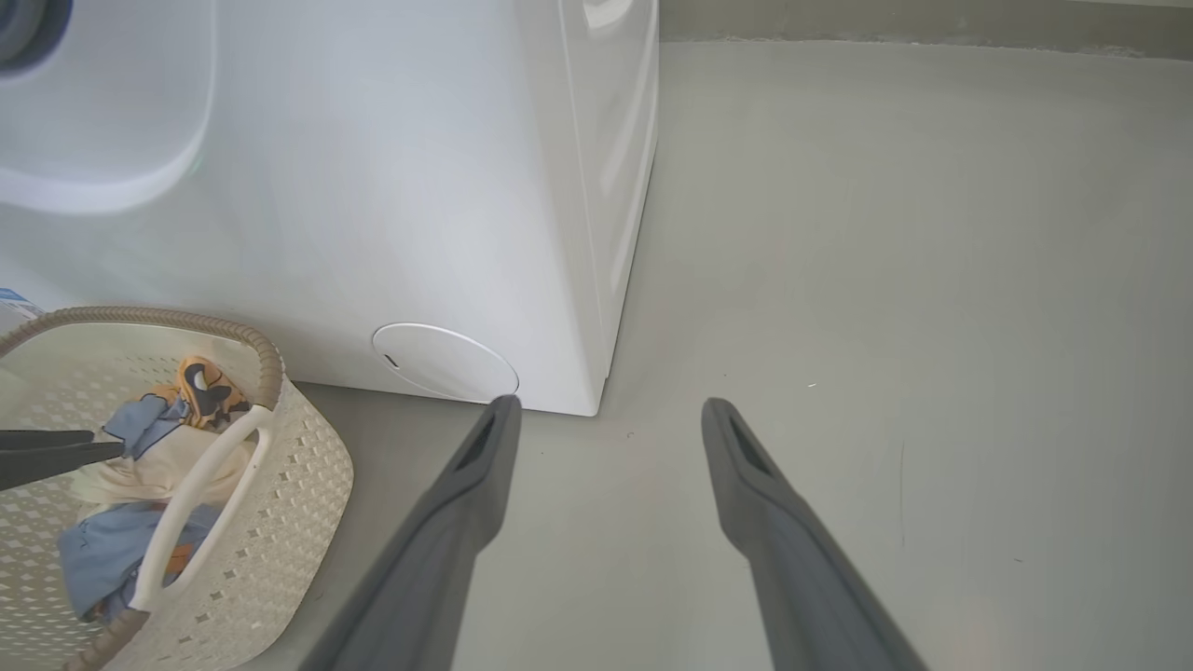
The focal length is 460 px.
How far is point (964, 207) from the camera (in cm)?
49.0
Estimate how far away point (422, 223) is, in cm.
22.2
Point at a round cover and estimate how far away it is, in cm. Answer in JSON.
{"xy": [446, 362], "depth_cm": 33.4}
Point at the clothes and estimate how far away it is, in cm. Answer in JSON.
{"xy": [141, 466], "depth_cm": 31.3}
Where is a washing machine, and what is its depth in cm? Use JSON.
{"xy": [372, 186], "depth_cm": 20.8}
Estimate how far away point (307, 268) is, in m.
0.268
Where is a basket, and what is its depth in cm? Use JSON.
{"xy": [298, 484], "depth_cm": 30.8}
